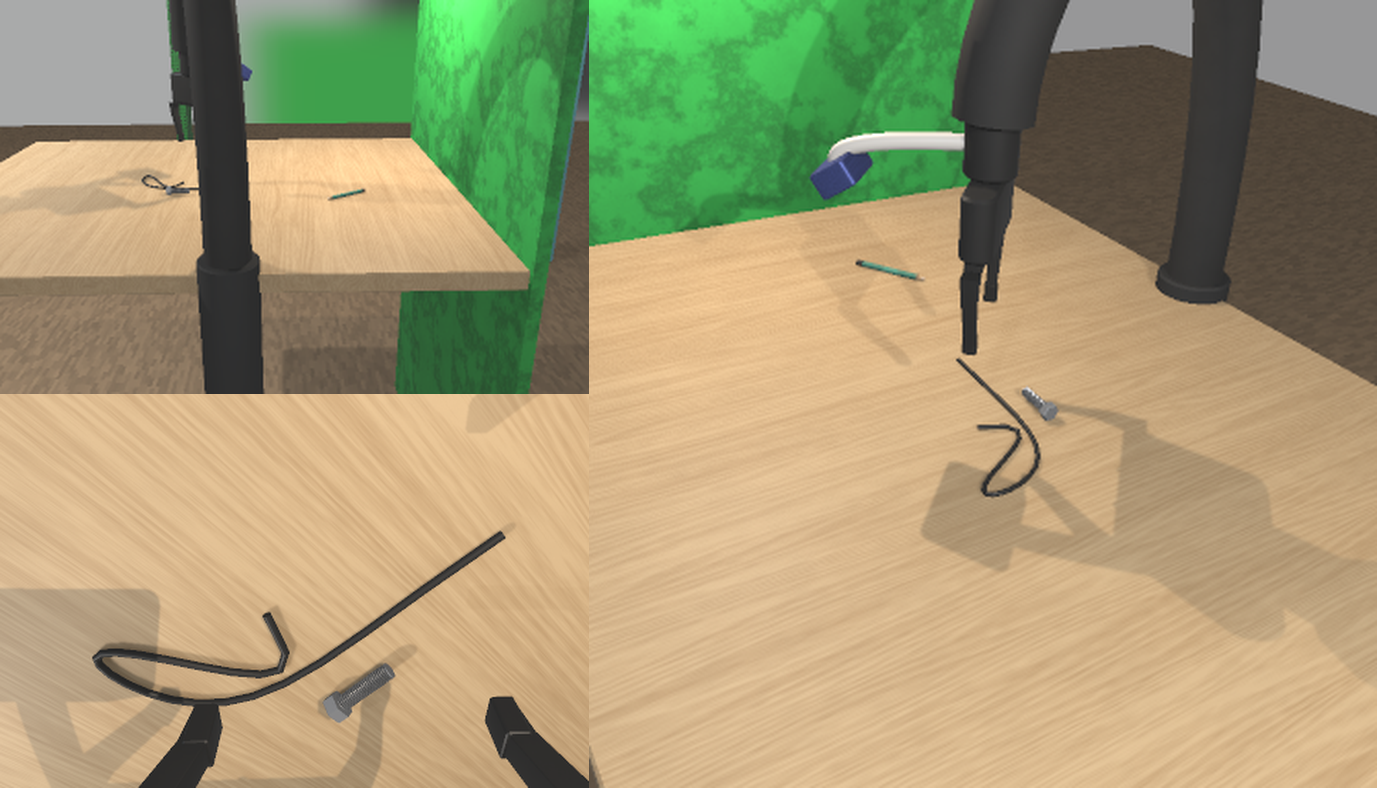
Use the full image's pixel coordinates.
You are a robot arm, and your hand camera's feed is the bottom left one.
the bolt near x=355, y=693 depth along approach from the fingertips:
7.6 centimeters
